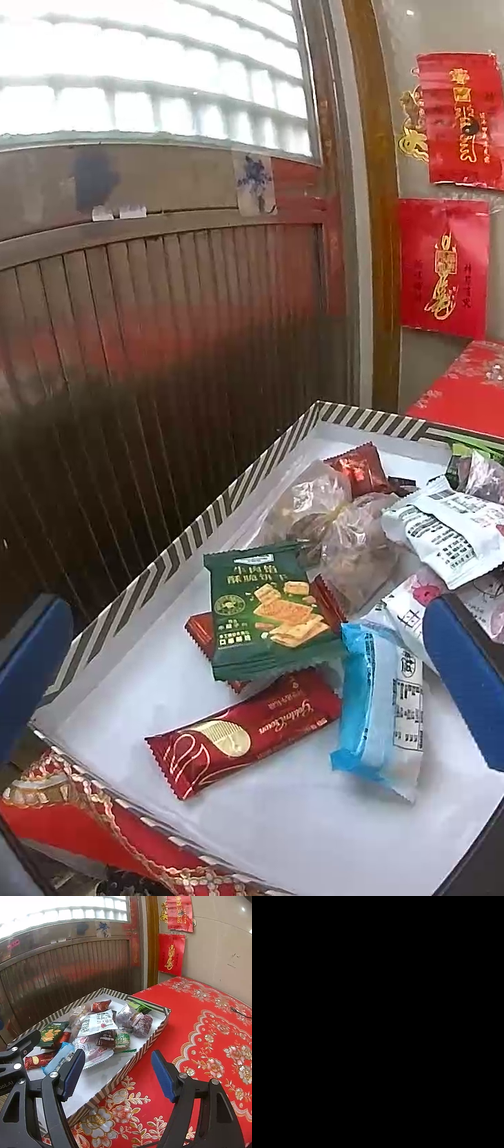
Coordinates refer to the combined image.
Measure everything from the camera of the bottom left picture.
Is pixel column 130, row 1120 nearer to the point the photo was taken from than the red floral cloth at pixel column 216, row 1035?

Yes.

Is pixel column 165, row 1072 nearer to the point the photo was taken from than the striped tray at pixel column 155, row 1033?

Yes.

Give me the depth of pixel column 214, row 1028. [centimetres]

~25.7 cm.

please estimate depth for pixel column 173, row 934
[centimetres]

~51.7 cm.

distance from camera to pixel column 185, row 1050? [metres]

~0.213 m.

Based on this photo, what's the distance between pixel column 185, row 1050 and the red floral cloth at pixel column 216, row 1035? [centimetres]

~11.4 cm.

